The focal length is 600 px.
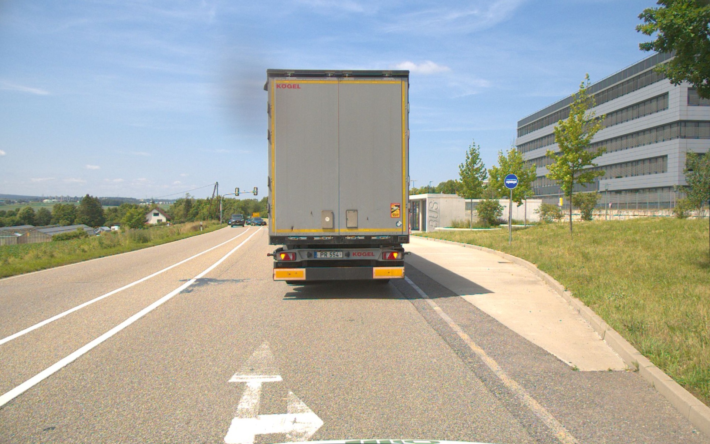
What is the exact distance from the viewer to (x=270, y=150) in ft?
33.0

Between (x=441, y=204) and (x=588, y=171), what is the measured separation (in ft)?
78.0

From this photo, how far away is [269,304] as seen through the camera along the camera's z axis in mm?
10237

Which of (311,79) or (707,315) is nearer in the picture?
(707,315)

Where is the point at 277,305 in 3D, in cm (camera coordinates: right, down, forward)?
(-143, 142, 1022)

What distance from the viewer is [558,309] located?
9728 mm

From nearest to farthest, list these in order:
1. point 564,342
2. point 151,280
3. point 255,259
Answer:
point 564,342, point 151,280, point 255,259

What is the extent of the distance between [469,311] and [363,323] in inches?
79.9

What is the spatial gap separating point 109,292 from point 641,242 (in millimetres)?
14286

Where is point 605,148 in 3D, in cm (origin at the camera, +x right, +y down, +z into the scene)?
(1066, -291, 2597)

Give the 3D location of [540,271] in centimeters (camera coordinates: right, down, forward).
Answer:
(460, 128, 1530)

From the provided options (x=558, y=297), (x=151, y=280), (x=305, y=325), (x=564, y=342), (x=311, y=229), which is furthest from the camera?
(x=151, y=280)

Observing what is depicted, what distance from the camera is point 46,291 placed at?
12698mm

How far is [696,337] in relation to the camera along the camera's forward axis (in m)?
6.57

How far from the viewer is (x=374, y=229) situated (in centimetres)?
1045

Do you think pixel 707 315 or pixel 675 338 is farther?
pixel 707 315

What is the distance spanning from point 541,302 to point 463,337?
3.41 meters

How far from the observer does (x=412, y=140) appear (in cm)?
1057

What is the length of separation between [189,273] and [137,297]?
4.74 m

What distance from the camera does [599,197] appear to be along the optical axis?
44584mm

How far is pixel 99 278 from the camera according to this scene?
1525 cm

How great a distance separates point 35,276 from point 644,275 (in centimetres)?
1518

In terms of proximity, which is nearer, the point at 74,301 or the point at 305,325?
the point at 305,325
